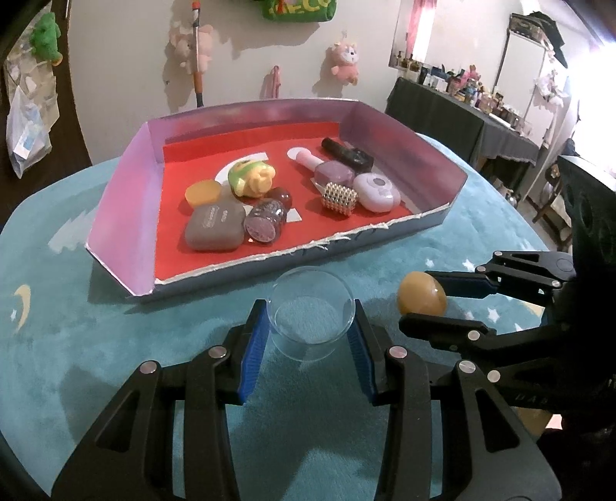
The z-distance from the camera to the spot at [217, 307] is 155 millimetres.
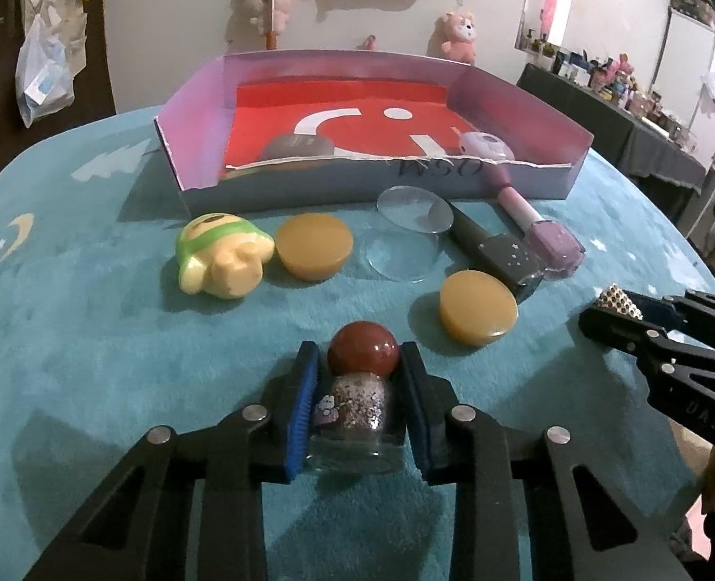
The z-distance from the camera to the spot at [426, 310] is 150 millimetres.
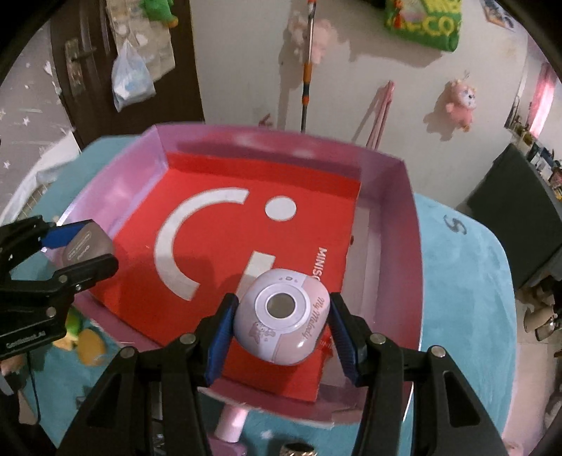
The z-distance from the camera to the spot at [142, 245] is 201 millimetres.
